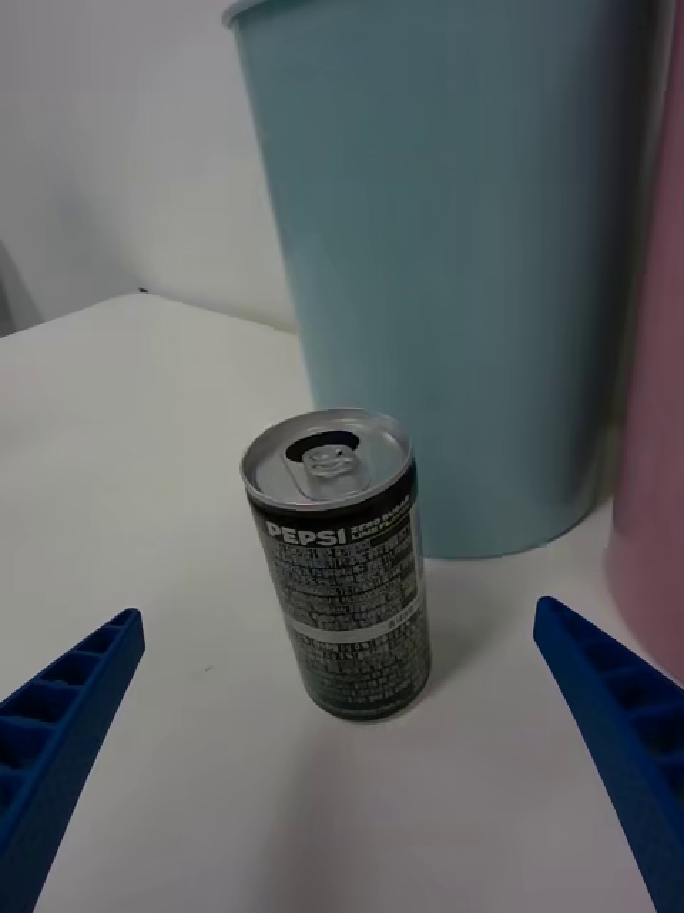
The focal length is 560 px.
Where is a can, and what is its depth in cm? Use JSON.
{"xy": [342, 564], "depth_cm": 15.8}
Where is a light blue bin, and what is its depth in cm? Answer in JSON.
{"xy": [456, 257], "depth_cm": 18.5}
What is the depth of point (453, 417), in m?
0.221
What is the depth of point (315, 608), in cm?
17.1
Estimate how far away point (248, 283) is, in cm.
57.7
